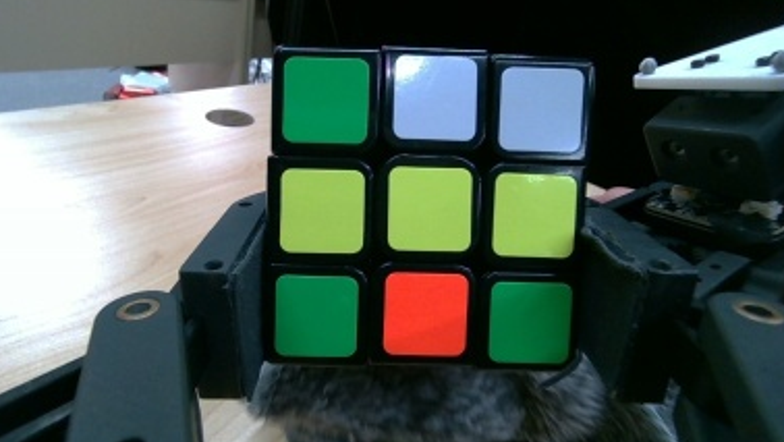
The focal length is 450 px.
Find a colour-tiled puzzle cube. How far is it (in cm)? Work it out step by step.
Location: (430, 156)
Edge pixels: (269, 201), (582, 214)
Size in pixels = sqrt((582 - 269)^2 + (214 - 201)^2) = 313 px
True size: about 5.9 cm
Distance = focal length * true size / size in pixels = 450 * 5.9 / 313 = 8.5 cm
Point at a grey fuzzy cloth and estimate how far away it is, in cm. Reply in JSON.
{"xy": [395, 416], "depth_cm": 13.2}
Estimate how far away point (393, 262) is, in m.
0.09
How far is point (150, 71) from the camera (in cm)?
199.3
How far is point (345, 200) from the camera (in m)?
0.09
